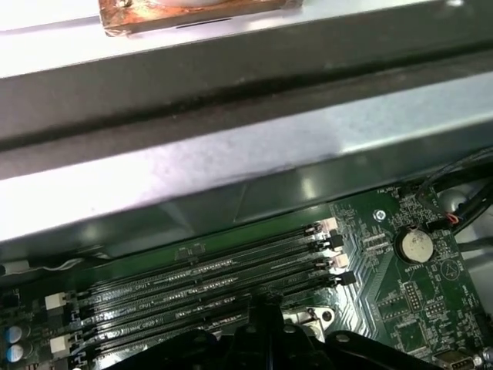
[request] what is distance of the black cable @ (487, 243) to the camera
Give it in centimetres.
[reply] Somewhere near 21.4 centimeters.
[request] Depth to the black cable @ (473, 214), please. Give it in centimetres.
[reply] Maybe 20.9 centimeters.
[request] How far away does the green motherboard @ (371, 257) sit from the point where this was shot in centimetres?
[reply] Its depth is about 18.8 centimeters.
